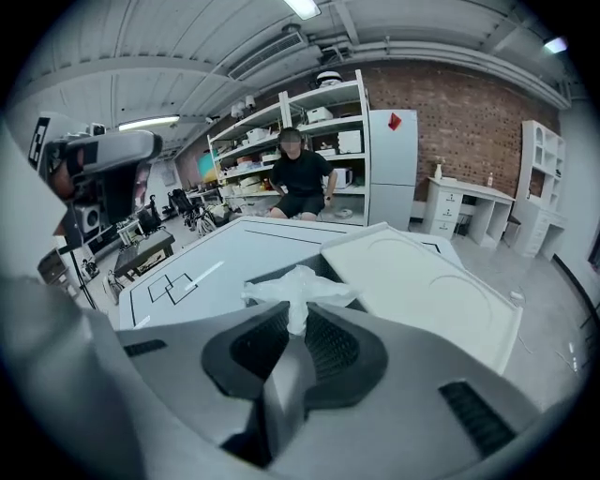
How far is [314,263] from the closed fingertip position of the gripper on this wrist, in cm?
12.6

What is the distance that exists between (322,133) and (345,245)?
2.394 m

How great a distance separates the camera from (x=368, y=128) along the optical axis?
127.3cm

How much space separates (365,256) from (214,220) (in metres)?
3.226

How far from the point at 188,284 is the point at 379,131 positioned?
194.1cm

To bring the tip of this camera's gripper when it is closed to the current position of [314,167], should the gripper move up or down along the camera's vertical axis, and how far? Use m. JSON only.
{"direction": "up", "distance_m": 0.752}

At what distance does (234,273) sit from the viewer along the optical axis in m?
0.304

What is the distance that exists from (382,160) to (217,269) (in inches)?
71.47

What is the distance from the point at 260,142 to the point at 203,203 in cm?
263.8

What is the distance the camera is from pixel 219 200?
12.468 feet

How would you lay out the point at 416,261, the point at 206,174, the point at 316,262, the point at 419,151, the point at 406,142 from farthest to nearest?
the point at 206,174 → the point at 419,151 → the point at 406,142 → the point at 316,262 → the point at 416,261

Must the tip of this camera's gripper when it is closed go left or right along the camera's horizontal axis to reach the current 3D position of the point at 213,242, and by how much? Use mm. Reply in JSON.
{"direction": "left", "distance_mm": 298}

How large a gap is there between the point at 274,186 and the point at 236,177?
167.4 centimetres

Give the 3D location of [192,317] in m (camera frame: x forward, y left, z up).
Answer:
(0.201, 0.194, -0.148)

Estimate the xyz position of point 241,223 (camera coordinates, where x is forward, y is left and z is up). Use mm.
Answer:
(588, 251, 53)

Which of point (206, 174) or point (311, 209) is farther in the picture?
point (206, 174)

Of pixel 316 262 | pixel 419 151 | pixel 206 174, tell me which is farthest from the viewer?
pixel 206 174

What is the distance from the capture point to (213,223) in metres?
2.533

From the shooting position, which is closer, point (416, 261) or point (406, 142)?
point (416, 261)

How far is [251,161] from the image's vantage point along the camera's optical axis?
231.9 cm

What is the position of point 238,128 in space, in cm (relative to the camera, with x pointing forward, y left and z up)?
(210.7, 110.6, 195.1)

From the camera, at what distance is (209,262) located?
34.8cm

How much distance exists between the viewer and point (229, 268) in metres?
0.321

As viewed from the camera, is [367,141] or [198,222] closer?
[367,141]

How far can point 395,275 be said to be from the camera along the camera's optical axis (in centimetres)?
14.2

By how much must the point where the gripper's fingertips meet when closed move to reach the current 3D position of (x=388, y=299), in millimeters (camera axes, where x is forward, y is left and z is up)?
(12, -94, -9)

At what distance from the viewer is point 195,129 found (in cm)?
317.5
